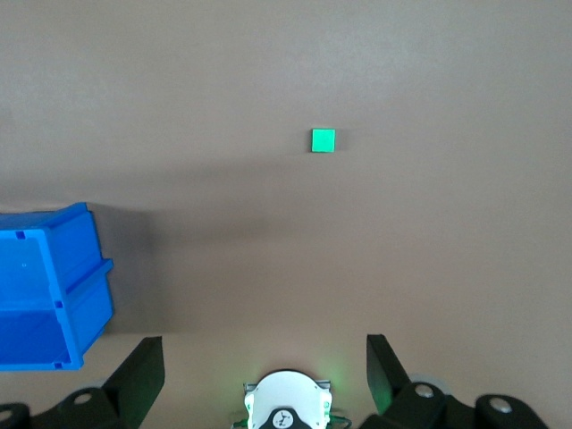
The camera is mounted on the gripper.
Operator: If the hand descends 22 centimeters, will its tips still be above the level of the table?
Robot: Yes
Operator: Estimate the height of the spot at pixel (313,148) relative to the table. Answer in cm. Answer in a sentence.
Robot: It's 2.5 centimeters up.
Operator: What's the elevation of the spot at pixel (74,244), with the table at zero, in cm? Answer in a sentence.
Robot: Its height is 7.3 centimeters.
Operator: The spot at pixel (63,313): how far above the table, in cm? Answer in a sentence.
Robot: It's 14.9 centimeters up.
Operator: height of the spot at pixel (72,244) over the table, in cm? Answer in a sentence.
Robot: Its height is 7.9 centimeters.
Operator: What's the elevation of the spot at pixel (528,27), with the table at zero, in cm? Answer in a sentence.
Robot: Its height is 0.0 centimeters.
